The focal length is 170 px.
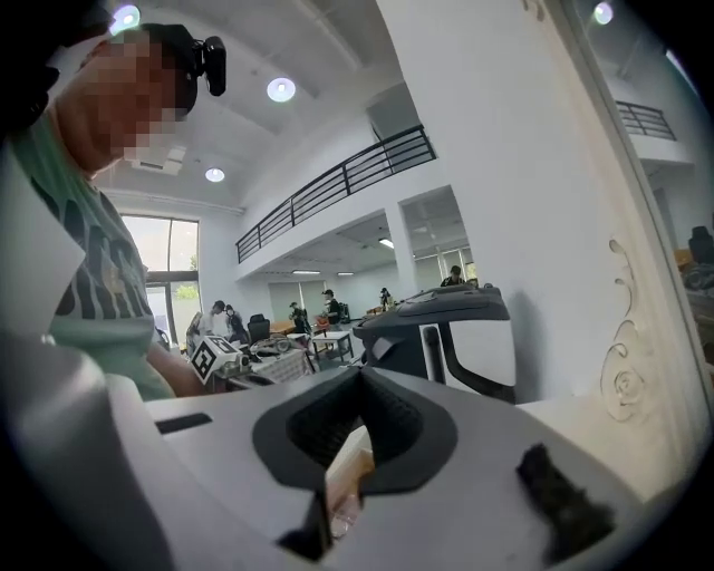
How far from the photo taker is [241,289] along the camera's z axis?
15.568 ft

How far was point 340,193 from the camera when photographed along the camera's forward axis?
3.02 meters

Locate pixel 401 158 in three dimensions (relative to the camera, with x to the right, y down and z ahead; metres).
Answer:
(0.676, -2.182, 2.442)

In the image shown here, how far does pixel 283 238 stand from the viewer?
359.6 centimetres

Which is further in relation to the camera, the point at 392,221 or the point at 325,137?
the point at 325,137

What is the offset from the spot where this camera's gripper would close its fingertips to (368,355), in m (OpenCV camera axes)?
(0.041, 0.267, 0.649)

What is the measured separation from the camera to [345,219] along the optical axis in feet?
9.17

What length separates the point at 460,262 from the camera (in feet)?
17.08

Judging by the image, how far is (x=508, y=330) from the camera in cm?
50.7

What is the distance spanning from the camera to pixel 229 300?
4397 millimetres

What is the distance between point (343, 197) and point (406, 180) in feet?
3.93

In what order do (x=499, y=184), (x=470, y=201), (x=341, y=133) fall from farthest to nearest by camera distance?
(x=341, y=133) > (x=470, y=201) > (x=499, y=184)

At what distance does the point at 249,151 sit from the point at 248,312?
4.77 meters

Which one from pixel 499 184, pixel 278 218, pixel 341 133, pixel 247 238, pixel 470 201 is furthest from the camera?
pixel 247 238

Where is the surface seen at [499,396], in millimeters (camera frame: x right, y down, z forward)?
(534, 426, 476)

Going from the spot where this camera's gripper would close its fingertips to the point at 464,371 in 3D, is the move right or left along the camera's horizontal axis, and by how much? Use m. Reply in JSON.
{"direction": "right", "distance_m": 0.390}

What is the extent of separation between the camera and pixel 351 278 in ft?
20.06

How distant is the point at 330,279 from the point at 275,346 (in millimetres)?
4473

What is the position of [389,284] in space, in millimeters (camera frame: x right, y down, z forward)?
(937, -55, 5484)

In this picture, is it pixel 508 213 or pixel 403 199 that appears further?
pixel 403 199

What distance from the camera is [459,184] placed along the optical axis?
1.42m

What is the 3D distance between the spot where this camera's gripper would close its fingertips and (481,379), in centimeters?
67.5

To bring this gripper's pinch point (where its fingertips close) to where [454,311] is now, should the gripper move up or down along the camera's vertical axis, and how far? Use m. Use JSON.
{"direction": "down", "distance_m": 0.041}

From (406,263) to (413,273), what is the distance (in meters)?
0.17

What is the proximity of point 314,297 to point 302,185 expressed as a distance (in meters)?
3.70

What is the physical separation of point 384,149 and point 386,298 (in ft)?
13.61

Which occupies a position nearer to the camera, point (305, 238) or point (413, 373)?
point (413, 373)
